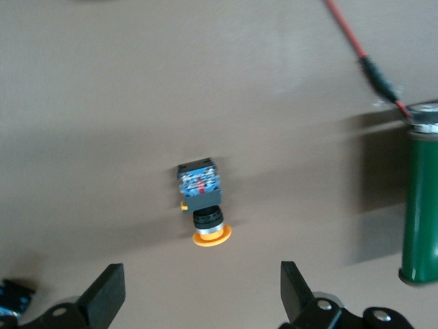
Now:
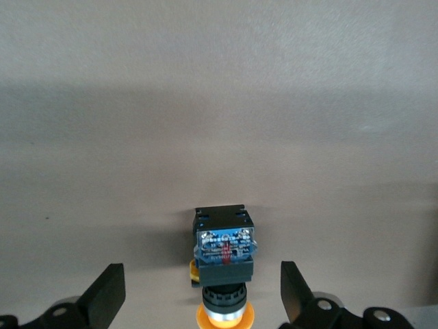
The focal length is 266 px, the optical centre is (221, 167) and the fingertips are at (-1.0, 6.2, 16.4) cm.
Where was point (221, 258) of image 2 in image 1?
[198, 190]
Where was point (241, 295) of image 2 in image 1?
[217, 215]
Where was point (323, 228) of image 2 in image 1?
[269, 165]
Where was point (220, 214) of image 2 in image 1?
[194, 163]
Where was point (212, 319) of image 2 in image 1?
[202, 235]
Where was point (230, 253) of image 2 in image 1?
[203, 185]
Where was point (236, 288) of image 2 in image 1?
[213, 211]
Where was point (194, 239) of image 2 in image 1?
[179, 182]
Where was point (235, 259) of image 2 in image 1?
[207, 188]
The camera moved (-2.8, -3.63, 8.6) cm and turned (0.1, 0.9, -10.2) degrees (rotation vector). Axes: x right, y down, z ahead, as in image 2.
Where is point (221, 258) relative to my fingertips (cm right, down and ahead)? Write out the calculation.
In image 1: (198, 190)
Lens distortion: small
Without the rotation = (198, 190) rotated by (-0.1, -0.9, 10.2) degrees = (190, 186)
Disparity in y = 186 − 258 = -72 px
Pixels from centre = 186 − 167 = 19 px
Depth = (focal length × move down − pixels from centre × move ahead) ÷ disparity = (266 × (-3.63) − 19 × 8.6) ÷ (-72) = (-965.58 − 163.4) ÷ (-72) = -1128.98 ÷ (-72) = 15.7 cm
Right of the camera = (x − centre x) × depth ÷ focal length = (221 − 221) × 15.7 ÷ 266 = 0.0 cm
Down from the camera = (y − centre y) × depth ÷ focal length = (258 − 167) × 15.7 ÷ 266 = 5.4 cm
From the fingertips = (right, down, depth) − fingertips = (0.0, 5.4, 15.7) − (-1.0, 6.2, 16.4) = (1.0, -0.8, -0.7) cm
Between the fingers? yes
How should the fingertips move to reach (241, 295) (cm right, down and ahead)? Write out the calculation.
In image 1: (217, 215)
Lens distortion: small
Without the rotation = (217, 215) rotated by (-0.1, -0.9, 10.2) degrees = (204, 214)
Disparity in y = 214 − 295 = -81 px
Pixels from centre = 214 − 167 = 47 px
Depth = (focal length × move down − pixels from centre × move ahead) ÷ disparity = (266 × (-3.63) − 47 × 8.6) ÷ (-81) = (-965.58 − 404.2) ÷ (-81) = -1369.78 ÷ (-81) = 16.9 cm
Right of the camera = (x − centre x) × depth ÷ focal length = (241 − 221) × 16.9 ÷ 266 = 1.3 cm
Down from the camera = (y − centre y) × depth ÷ focal length = (295 − 167) × 16.9 ÷ 266 = 8.1 cm
From the fingertips = (right, down, depth) − fingertips = (1.3, 8.1, 16.9) − (-1.0, 6.2, 16.4) = (2.3, 1.9, 0.5) cm
Between the fingers? no
